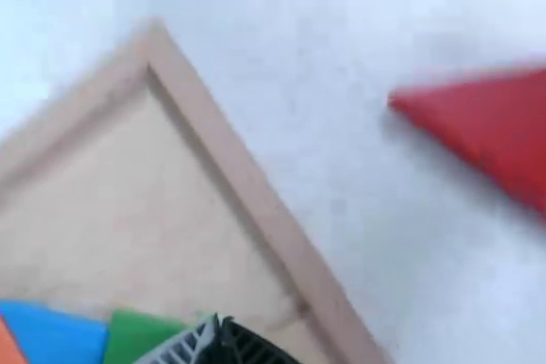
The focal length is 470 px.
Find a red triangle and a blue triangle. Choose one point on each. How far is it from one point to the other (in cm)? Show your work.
Red triangle: pixel (511, 124), depth ≈ 13.0 cm
Blue triangle: pixel (61, 344), depth ≈ 13.4 cm
Gap across the image ≈ 14.0 cm
Depth gap = 13.4 − 13.0 = 0.4 cm
Distance = √(gap across the image² + depth gap²) = √(14.0² + 0.4²) = 14.0 cm
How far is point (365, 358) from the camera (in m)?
0.134
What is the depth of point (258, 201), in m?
0.136
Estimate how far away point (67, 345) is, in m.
0.134
